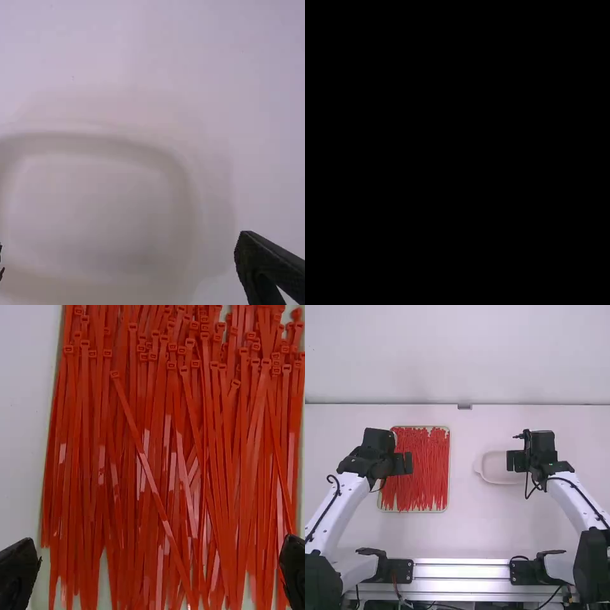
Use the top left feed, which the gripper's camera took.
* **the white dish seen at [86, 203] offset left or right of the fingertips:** 30 mm left
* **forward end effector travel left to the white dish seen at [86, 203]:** 114 mm
